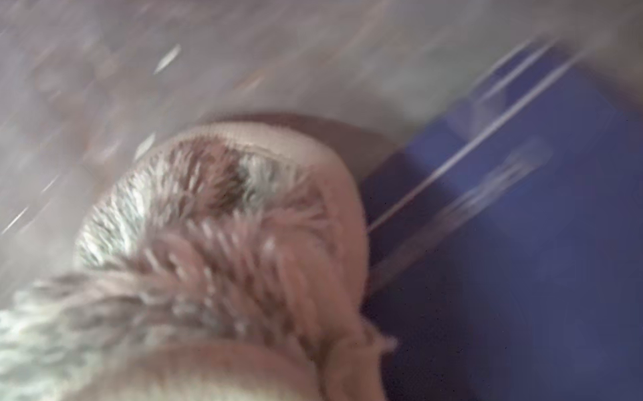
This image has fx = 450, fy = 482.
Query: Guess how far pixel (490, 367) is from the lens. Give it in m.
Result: around 0.101 m
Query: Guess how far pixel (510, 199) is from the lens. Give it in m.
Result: around 0.111 m
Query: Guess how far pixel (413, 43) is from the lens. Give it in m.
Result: around 0.130 m
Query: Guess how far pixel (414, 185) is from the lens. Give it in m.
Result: around 0.115 m
